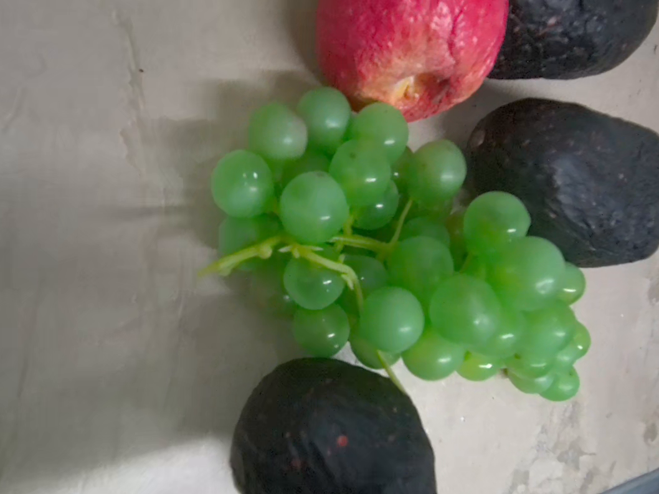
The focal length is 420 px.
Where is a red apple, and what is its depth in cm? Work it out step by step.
Position in the image: (410, 10)
Endpoints: (316, 27), (505, 24)
Size in the image = √((505 - 316)² + (27 - 24)²) = 189 px
Actual size ≈ 5.4 cm
Distance = focal length × actual size / size in the image = 420 × 5.4 / 189 = 12.0 cm
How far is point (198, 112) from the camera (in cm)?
14.1
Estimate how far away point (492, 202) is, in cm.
13.0
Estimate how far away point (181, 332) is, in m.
0.14
